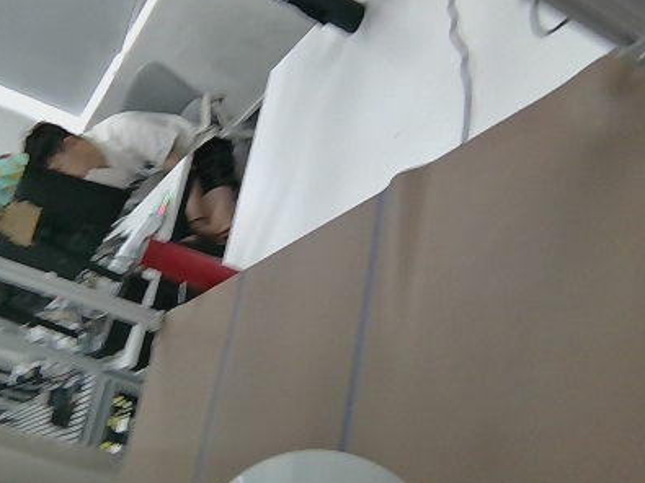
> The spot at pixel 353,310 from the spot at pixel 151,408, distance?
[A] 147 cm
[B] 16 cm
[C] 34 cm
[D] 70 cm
D
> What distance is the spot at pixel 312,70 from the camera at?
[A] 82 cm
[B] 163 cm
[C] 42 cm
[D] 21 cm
B
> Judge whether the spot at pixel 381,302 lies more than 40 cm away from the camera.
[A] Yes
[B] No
A
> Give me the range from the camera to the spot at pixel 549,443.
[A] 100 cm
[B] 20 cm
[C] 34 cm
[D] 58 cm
D
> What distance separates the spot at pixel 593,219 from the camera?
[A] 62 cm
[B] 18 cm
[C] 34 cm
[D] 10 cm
A
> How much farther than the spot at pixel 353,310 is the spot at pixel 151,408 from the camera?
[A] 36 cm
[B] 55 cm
B
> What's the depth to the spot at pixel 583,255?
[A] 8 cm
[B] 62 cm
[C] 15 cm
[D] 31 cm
B
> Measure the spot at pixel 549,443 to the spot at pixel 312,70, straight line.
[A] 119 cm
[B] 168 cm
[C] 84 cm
A
